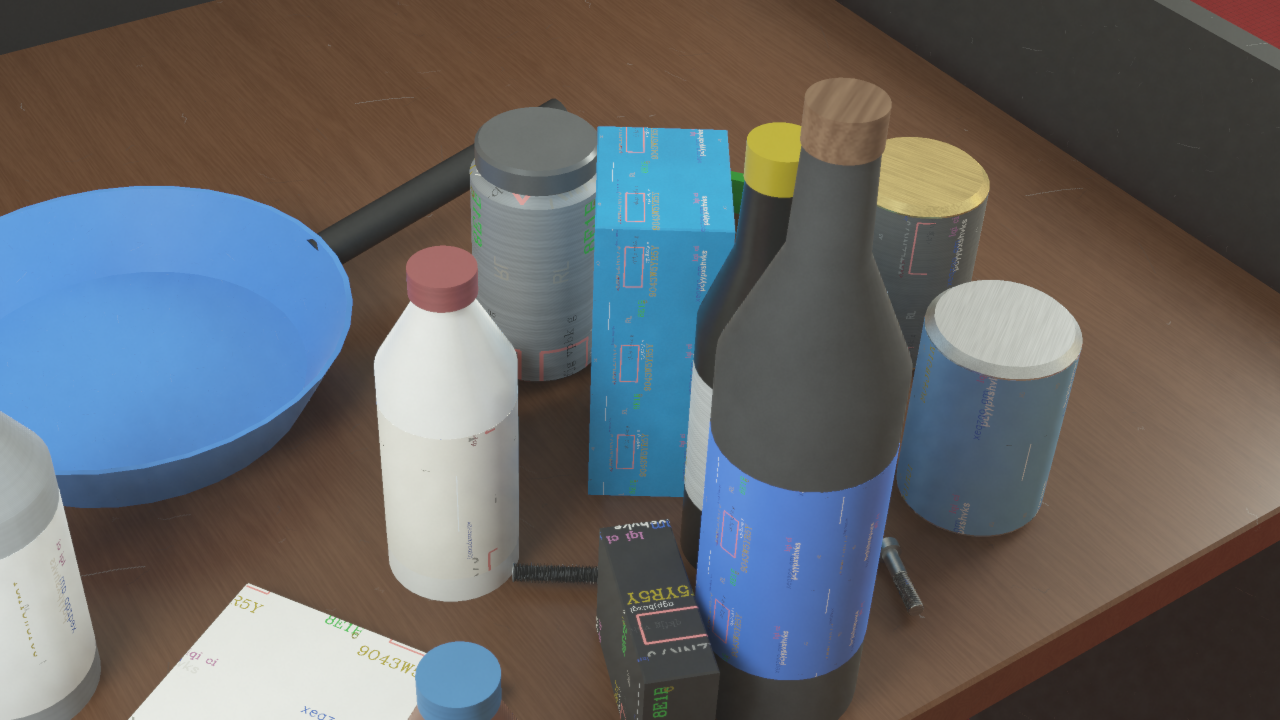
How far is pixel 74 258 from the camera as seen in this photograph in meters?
0.983

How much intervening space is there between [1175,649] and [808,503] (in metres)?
0.714

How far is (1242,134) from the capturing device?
3.502ft

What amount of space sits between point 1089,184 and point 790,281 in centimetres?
53.8

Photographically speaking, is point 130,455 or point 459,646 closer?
point 459,646

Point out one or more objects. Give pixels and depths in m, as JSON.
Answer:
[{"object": "jar", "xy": [537, 235], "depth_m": 0.870}, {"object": "bottle", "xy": [448, 434], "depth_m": 0.748}]

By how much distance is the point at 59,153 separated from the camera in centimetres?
109.3

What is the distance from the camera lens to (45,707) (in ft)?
2.425

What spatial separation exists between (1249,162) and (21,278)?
732 mm

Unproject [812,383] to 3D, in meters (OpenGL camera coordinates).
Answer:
(0.063, -0.009, -0.638)

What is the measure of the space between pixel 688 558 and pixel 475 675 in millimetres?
246

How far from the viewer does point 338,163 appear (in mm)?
1097

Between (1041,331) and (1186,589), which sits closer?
(1041,331)

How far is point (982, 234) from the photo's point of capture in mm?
1063

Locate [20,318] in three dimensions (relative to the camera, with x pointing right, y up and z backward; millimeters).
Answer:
(-342, 23, -959)

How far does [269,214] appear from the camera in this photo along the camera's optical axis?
38.47 inches

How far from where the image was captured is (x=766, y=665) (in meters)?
0.730

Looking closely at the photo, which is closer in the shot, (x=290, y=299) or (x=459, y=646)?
(x=459, y=646)
